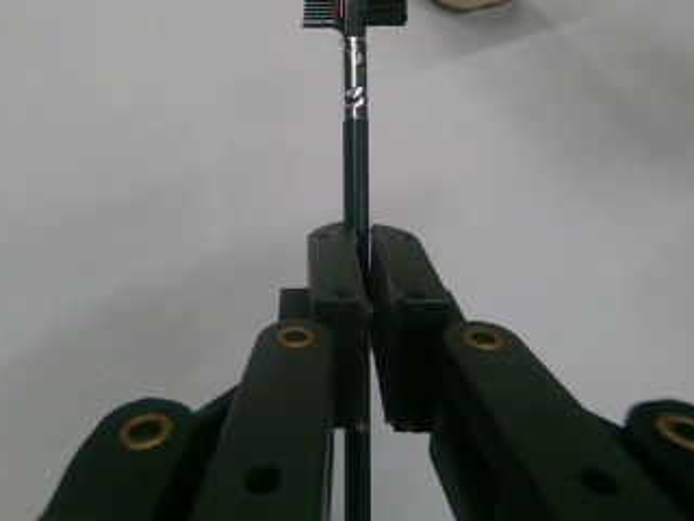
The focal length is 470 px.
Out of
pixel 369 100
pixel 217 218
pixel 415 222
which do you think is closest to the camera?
pixel 217 218

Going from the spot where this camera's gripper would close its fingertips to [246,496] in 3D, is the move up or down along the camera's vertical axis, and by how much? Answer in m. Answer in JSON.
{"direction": "down", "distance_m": 0.018}

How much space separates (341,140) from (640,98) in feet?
0.639

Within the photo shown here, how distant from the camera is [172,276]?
0.532ft

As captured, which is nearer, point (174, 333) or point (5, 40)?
point (174, 333)

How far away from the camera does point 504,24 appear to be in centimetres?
29.5

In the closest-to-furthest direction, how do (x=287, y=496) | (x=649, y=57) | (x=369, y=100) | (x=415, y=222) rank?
(x=287, y=496) < (x=415, y=222) < (x=369, y=100) < (x=649, y=57)

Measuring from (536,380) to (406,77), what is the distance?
8.38 inches

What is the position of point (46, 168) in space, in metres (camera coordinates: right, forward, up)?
(-0.115, 0.171, 0.035)

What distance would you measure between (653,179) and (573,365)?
0.128 meters

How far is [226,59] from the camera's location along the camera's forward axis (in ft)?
0.731

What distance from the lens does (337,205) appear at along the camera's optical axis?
0.195 metres

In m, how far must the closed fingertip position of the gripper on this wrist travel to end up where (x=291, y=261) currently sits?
0.068

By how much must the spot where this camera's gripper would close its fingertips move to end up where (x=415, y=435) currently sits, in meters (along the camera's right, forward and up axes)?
(0.020, 0.042, -0.050)

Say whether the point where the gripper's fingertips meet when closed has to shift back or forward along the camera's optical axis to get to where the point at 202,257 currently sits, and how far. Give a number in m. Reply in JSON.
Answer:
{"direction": "forward", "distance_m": 0.056}

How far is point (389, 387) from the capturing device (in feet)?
0.280

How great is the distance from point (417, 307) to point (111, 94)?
18.0 centimetres

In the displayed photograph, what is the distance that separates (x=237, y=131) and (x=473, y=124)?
0.118 m

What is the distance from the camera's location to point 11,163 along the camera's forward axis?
168 mm

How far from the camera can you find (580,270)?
0.209m

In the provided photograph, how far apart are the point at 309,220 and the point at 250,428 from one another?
0.450 ft

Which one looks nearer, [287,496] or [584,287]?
[287,496]

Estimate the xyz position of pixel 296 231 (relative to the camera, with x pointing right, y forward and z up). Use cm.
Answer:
(-2.0, 18.4, 1.1)

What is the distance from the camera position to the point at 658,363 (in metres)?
0.194

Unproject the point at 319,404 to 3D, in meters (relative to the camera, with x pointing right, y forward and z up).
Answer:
(-0.004, 0.060, -0.019)

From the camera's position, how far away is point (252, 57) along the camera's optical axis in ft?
0.749
